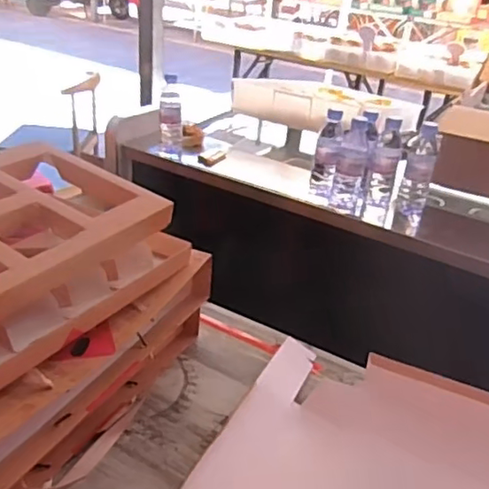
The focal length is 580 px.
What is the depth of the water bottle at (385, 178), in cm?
121.0
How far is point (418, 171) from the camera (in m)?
1.152
